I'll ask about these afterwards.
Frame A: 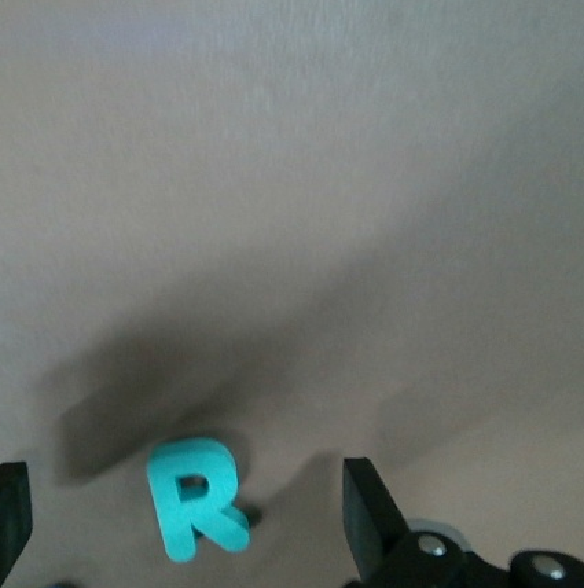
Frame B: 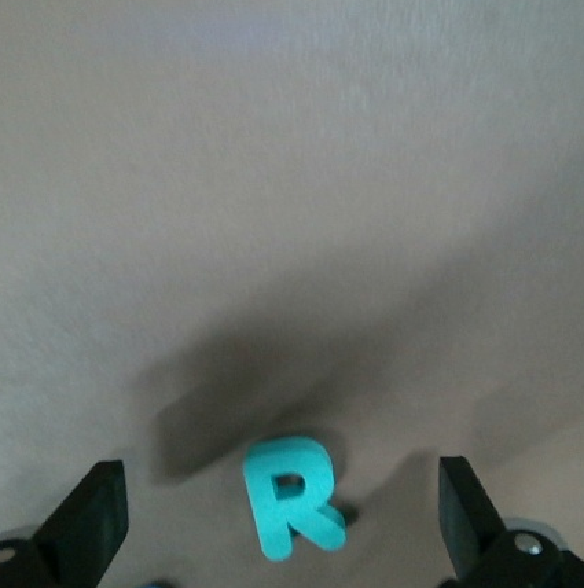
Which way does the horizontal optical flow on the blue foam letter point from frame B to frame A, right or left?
Left.
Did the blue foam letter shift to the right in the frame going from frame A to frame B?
Yes.
